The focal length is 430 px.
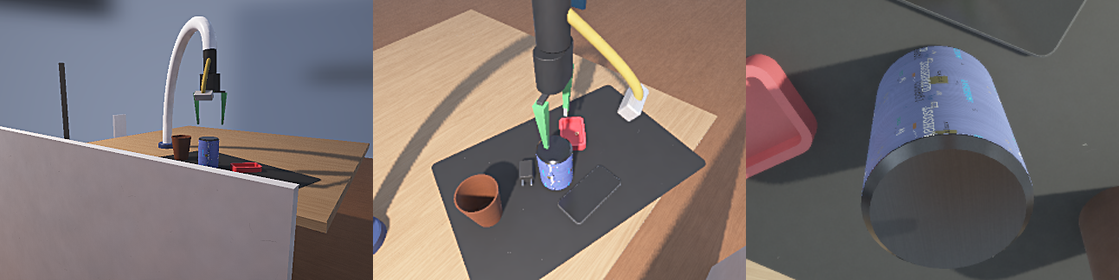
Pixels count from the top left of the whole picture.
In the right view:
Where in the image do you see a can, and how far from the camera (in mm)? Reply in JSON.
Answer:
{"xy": [943, 164], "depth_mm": 170}

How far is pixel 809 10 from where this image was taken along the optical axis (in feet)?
0.803

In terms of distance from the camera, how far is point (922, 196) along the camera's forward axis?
17.8cm

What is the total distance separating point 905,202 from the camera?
179 mm

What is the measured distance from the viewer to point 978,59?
26.5cm

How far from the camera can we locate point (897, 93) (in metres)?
0.215

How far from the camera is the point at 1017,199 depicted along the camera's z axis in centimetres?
18.0

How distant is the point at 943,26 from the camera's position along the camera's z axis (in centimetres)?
25.3

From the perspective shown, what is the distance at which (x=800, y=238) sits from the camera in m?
0.335
